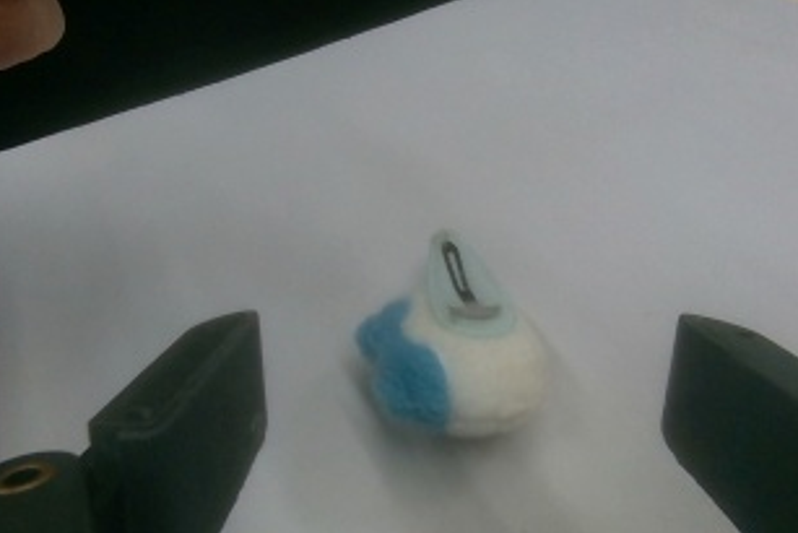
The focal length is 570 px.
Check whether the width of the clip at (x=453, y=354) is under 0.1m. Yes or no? yes
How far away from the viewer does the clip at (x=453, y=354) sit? Depth: 16.4cm.
